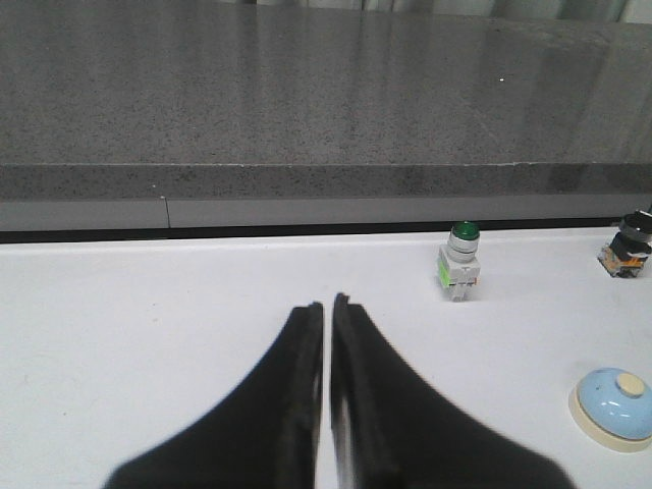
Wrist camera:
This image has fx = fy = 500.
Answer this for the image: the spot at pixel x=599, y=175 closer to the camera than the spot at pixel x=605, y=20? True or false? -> true
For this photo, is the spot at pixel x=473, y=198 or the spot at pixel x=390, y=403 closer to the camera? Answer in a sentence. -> Depth-wise, of the spot at pixel x=473, y=198 and the spot at pixel x=390, y=403, the nearer is the spot at pixel x=390, y=403.
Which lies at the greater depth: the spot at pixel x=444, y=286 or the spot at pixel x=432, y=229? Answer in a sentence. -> Ranking the spot at pixel x=444, y=286 and the spot at pixel x=432, y=229 by depth, the farther comes out as the spot at pixel x=432, y=229.
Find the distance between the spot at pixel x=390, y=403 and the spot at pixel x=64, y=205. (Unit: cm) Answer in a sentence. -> The distance from the spot at pixel x=390, y=403 to the spot at pixel x=64, y=205 is 51.3 cm.
